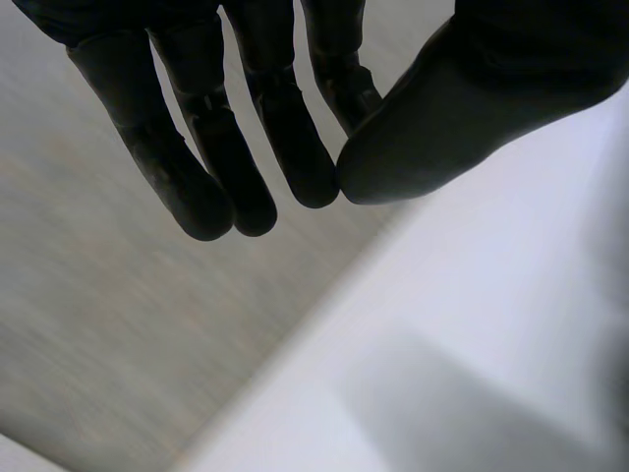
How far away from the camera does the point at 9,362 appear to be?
486 millimetres

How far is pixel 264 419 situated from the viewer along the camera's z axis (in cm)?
50.5

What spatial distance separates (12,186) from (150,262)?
18.2 centimetres

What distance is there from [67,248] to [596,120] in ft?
2.231

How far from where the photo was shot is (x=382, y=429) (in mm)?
372

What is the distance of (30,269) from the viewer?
48.0cm

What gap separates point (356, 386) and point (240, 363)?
0.720ft

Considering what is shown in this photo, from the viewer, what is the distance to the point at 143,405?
0.547 m

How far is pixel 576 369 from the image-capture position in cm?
29.3

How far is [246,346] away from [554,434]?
1.363ft

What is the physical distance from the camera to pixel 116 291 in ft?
1.692

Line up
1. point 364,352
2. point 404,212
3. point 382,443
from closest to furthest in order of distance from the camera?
point 382,443 → point 364,352 → point 404,212

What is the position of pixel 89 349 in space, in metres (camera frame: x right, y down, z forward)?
(-0.304, 0.149, 0.515)

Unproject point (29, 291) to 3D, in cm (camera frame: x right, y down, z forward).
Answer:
(-36.1, 6.6, 48.3)

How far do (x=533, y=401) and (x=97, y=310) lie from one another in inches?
20.01

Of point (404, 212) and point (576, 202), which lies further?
point (404, 212)

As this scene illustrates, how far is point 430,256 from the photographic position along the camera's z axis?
50.9cm

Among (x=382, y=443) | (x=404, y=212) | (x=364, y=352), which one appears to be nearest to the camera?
(x=382, y=443)

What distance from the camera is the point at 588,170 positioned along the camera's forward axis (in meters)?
0.423

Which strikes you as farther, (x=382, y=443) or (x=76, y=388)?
(x=76, y=388)

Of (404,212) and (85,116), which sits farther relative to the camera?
(404,212)

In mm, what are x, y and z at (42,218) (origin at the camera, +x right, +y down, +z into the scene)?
(-340, -26, 477)

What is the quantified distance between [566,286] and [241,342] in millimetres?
427
